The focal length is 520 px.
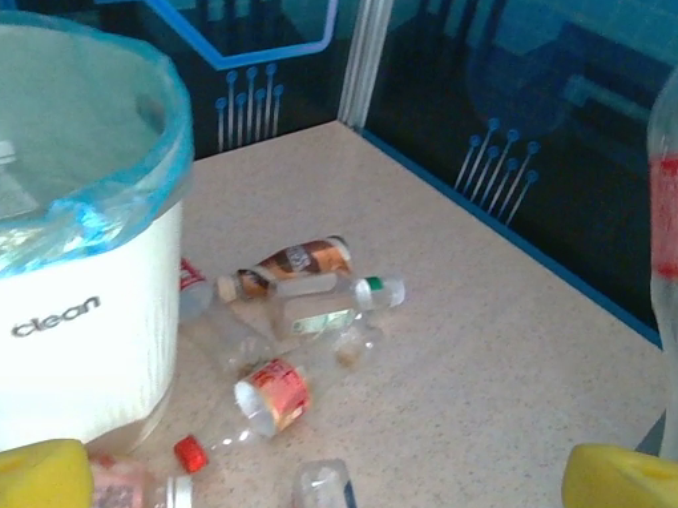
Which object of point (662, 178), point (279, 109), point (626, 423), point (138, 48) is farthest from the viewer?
point (279, 109)

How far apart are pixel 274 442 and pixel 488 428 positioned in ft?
0.756

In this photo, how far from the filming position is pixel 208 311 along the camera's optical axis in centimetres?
58.0

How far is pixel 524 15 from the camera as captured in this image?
71.8 cm

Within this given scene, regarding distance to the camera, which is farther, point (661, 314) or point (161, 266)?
point (161, 266)

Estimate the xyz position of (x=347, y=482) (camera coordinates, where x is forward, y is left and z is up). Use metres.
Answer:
(0.459, -0.008, -0.207)

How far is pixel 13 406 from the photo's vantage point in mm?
325

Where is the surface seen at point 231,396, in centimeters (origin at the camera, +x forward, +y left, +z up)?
(52.4, 11.1, -14.8)

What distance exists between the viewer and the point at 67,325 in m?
0.297

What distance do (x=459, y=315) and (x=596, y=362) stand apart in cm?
17.7

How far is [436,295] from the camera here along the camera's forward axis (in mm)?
692

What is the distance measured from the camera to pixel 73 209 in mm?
248

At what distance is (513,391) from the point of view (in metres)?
0.595

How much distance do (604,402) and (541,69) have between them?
44.2 cm

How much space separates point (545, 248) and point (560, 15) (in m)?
0.327

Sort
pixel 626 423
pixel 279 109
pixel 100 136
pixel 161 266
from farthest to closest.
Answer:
pixel 279 109 > pixel 626 423 > pixel 100 136 > pixel 161 266

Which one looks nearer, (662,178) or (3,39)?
(662,178)

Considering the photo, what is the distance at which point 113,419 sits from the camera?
40.6 cm

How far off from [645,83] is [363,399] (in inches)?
19.83

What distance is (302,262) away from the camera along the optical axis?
0.615 m

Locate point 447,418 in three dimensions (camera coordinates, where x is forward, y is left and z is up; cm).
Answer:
(55.3, -11.6, -17.7)

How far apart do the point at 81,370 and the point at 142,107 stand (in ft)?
0.687

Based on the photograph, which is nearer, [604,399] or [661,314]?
[661,314]
